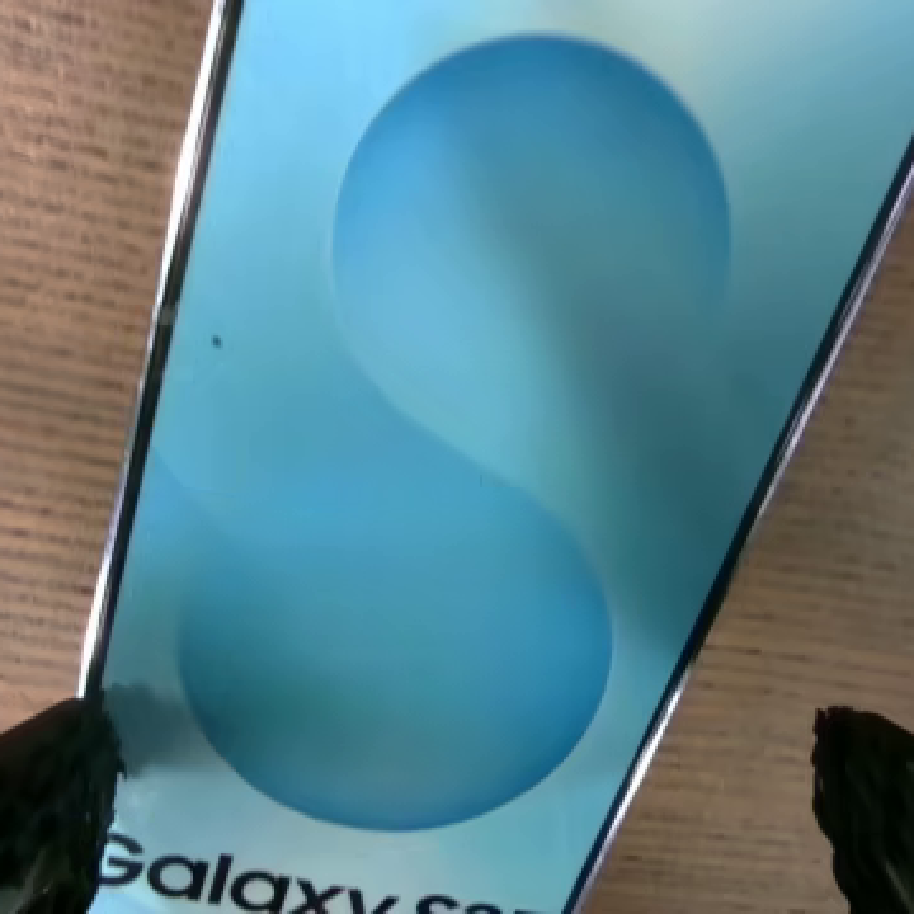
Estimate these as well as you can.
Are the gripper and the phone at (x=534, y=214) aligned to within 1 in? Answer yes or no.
no
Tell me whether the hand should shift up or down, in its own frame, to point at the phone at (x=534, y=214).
up
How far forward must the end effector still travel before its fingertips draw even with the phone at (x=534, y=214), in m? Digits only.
0.016
